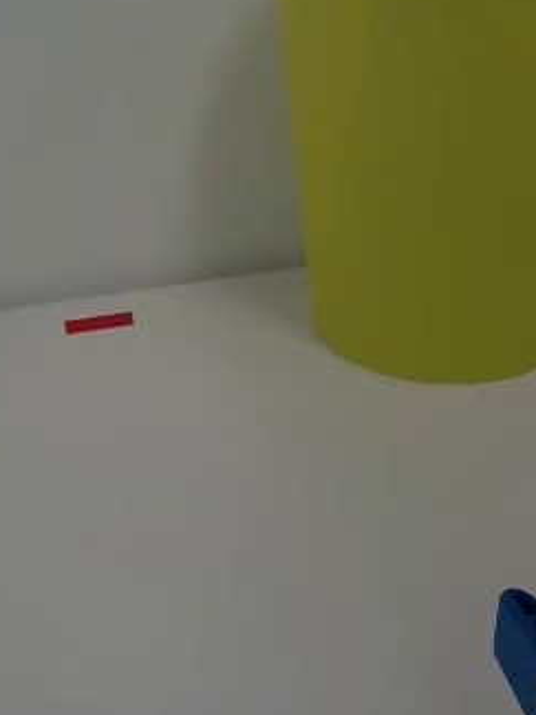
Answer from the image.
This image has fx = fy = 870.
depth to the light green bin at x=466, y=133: 0.418 meters
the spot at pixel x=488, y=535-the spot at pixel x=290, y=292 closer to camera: The spot at pixel x=488, y=535
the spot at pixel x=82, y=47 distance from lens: 0.535 meters
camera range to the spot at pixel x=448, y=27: 0.389 meters
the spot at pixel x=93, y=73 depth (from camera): 0.545 meters
